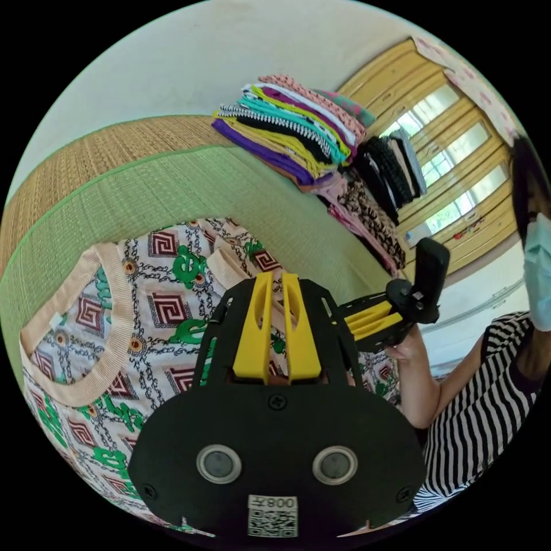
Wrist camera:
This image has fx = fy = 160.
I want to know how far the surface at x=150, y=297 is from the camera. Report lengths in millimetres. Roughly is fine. 187
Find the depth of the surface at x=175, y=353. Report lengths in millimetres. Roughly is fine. 180
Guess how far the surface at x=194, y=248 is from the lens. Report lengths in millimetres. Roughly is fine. 251
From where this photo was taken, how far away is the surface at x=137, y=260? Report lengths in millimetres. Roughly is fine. 189
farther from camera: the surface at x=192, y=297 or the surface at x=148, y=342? surface at x=192, y=297
